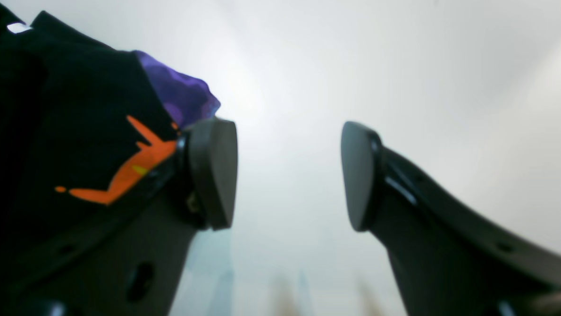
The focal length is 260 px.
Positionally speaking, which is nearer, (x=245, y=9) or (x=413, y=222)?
(x=413, y=222)

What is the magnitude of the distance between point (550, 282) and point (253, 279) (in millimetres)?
174

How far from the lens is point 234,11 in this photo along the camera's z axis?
0.870 ft

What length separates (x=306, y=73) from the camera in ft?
0.79

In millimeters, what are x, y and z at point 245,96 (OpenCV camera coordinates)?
(-31, -56, 235)

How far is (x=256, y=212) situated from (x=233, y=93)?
10.9 centimetres

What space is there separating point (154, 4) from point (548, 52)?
15.96 inches

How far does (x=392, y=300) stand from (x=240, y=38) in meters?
0.26

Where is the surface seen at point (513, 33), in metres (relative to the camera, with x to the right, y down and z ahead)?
(0.241, -0.129, 0.257)

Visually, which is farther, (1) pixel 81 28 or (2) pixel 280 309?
(1) pixel 81 28

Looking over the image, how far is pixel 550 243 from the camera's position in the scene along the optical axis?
7.64 inches

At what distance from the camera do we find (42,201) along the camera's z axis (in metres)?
0.18

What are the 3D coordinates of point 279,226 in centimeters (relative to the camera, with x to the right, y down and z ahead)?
(0.0, 5.3, 19.9)

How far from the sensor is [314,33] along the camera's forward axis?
256 mm

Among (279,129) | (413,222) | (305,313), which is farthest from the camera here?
(279,129)

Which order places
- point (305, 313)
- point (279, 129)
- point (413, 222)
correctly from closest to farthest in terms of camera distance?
1. point (413, 222)
2. point (305, 313)
3. point (279, 129)

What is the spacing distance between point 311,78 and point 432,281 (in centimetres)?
20.6

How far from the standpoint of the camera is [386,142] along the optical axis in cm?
22.1

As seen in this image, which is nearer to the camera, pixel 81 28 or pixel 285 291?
pixel 285 291

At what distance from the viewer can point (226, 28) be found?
25.8 centimetres

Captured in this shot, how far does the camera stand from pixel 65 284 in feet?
0.15

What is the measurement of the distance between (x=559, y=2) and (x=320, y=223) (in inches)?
14.39

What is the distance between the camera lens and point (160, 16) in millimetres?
263
